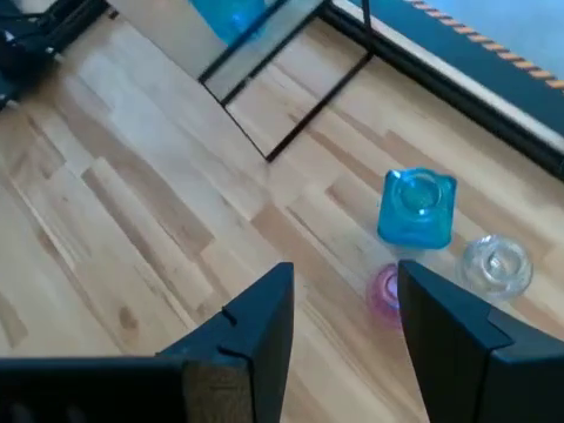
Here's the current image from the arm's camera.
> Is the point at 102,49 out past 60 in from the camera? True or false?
false
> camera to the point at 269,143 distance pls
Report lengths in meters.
0.51 m
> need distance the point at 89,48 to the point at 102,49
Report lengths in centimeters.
3 cm
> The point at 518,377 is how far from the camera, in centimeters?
5 cm
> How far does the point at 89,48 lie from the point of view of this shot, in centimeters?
66 cm
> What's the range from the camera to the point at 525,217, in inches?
16 in
